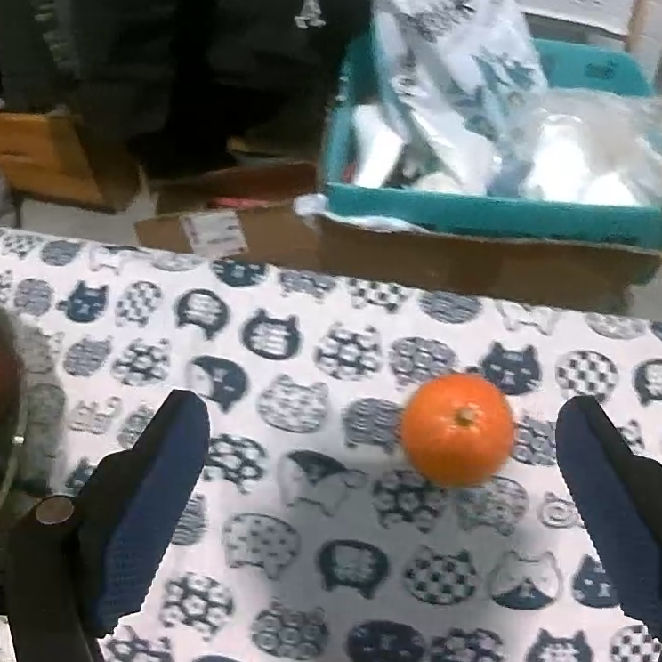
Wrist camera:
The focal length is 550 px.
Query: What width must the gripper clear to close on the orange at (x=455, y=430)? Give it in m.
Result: I'd put it at 0.060 meters.
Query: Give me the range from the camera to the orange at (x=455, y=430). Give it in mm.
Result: Roughly 268 millimeters from the viewpoint.
